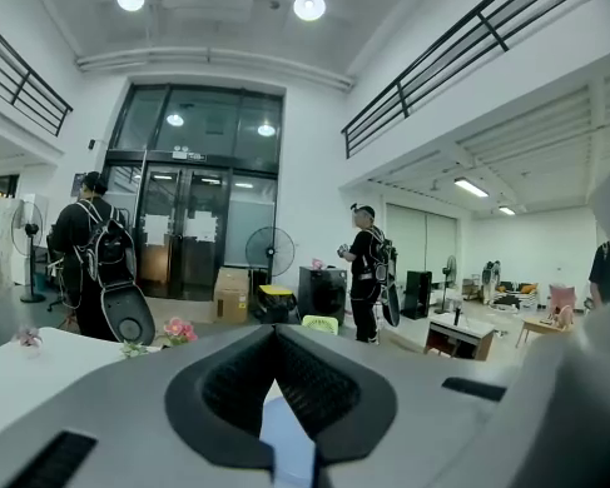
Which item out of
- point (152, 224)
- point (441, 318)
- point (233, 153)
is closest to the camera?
point (441, 318)

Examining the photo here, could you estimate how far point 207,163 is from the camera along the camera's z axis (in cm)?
336.3

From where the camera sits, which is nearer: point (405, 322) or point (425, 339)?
point (425, 339)

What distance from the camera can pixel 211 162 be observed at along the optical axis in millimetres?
3392

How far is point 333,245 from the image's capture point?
4.142 meters

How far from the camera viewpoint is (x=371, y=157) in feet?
10.416

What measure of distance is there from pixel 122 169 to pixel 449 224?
372.83 inches

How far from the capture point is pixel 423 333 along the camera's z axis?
3.359 meters

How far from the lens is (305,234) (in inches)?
153.67

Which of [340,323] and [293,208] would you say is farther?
[293,208]

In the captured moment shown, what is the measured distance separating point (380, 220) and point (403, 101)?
2.710 m

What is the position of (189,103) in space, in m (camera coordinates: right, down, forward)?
(-2.598, -3.340, 3.266)

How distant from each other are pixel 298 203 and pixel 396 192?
2.831 m

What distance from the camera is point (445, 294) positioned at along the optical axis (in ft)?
16.144

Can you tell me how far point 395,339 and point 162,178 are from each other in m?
5.393

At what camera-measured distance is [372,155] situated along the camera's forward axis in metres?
3.145

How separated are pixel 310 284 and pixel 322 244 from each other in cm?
120.3

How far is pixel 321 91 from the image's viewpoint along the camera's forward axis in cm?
406.3

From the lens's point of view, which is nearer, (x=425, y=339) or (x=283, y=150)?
(x=425, y=339)

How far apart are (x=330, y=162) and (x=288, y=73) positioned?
2412mm

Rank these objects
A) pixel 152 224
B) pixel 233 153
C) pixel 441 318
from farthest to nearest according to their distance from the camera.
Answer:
pixel 233 153, pixel 152 224, pixel 441 318

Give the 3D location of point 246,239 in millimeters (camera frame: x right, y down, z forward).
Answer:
(-1199, -85, 3750)

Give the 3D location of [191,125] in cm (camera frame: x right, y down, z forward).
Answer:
(-248.0, -267.8, 331.4)
